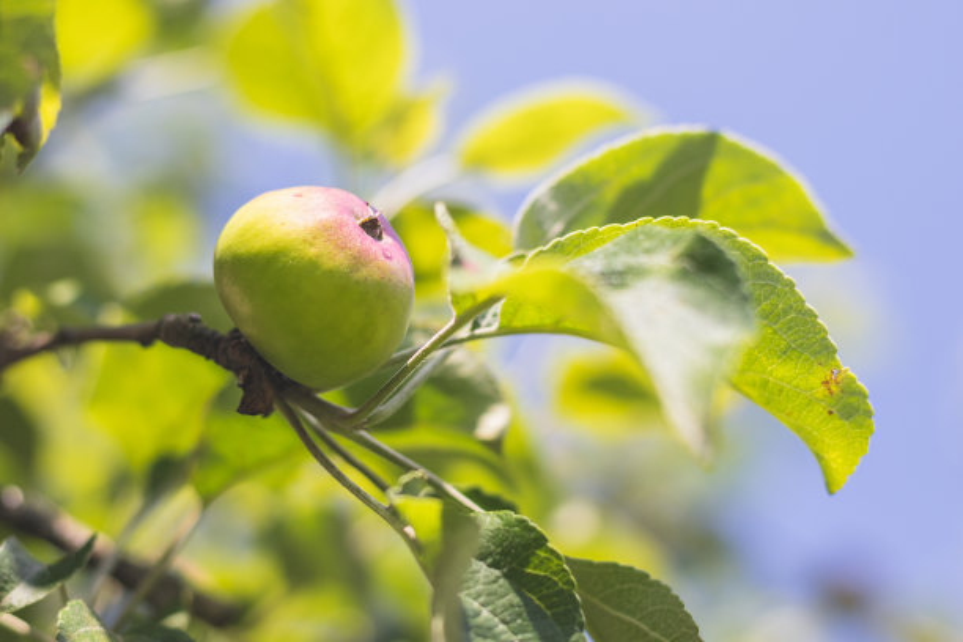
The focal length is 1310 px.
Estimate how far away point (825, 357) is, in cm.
23.7
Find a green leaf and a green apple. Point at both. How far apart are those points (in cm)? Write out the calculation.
Green leaf: pixel (682, 191), depth: about 28.8 cm
Green apple: pixel (315, 284), depth: about 23.7 cm
Difference across the image: about 7.7 cm
Depth difference = 28.8 - 23.7 = 5.1 cm
Total distance = sqrt(difference across the image^2 + depth difference^2) = sqrt(7.7^2 + 5.1^2) = 9.2 cm
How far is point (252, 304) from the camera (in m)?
0.241
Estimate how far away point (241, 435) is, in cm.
32.4
